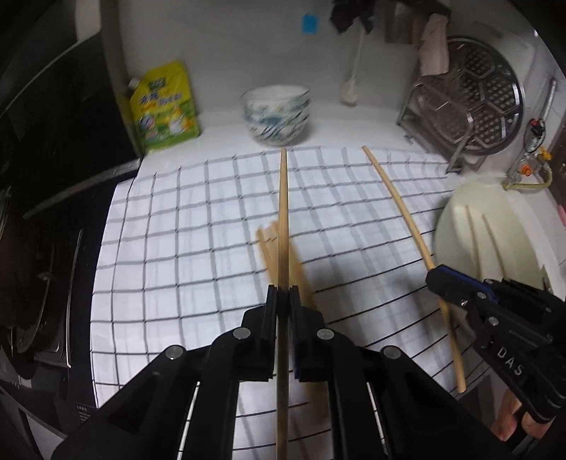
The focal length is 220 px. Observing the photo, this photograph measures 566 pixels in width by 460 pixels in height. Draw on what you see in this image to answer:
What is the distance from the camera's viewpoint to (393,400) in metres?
0.044

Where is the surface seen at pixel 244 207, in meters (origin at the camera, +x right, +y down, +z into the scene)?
(-0.052, -0.041, 0.294)

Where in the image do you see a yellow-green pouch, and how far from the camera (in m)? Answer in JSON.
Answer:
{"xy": [164, 108], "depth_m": 0.323}

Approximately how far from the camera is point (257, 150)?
373 mm

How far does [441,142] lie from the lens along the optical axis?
0.385 metres

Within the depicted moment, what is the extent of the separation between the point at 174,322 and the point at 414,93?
0.699m

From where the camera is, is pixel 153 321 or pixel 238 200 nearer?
pixel 153 321

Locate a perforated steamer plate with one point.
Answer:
[471,96]

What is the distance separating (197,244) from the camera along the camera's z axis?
0.259 metres

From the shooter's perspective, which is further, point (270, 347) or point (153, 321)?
point (153, 321)

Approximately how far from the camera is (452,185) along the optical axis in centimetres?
37.5

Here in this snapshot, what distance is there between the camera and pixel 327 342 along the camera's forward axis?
0.233ft

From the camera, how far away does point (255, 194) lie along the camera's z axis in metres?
0.307

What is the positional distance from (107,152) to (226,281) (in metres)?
0.359

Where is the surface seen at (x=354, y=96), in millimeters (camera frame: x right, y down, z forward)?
(170, -332, 413)

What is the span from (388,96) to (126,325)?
712mm

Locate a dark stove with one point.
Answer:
(42,247)

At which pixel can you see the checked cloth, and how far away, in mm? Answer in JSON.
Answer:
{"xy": [176, 229], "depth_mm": 268}

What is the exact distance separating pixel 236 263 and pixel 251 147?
0.236 meters

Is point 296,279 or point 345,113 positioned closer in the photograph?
point 296,279

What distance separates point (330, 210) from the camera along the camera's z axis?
0.303 meters
